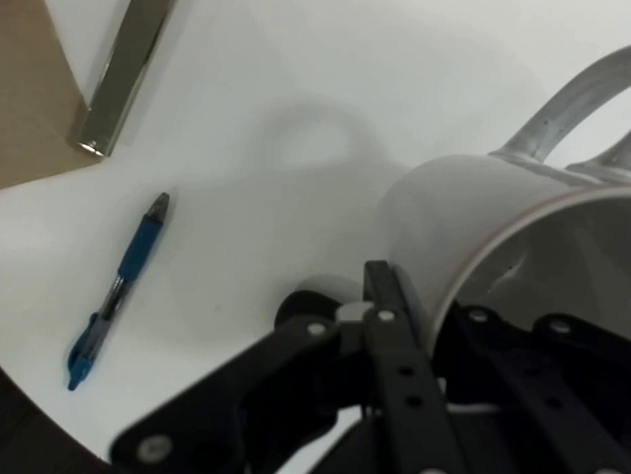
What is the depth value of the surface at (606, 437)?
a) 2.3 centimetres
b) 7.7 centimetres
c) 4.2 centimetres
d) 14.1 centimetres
b
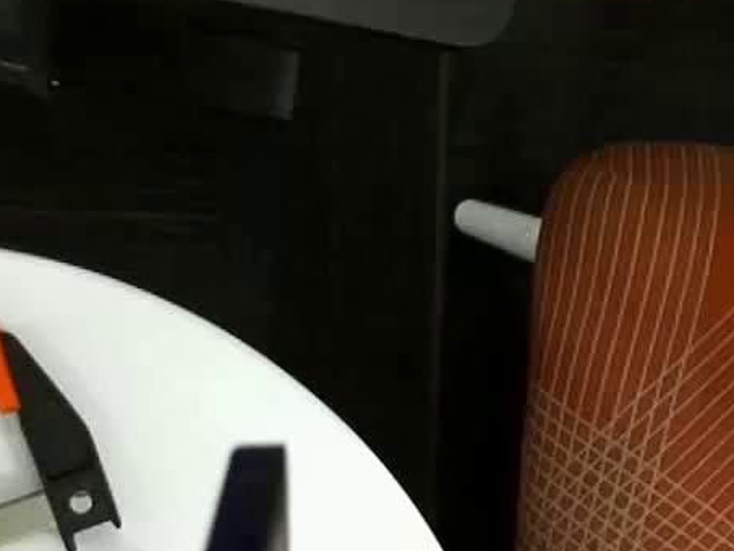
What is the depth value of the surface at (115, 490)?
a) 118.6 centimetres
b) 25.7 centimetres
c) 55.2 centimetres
c
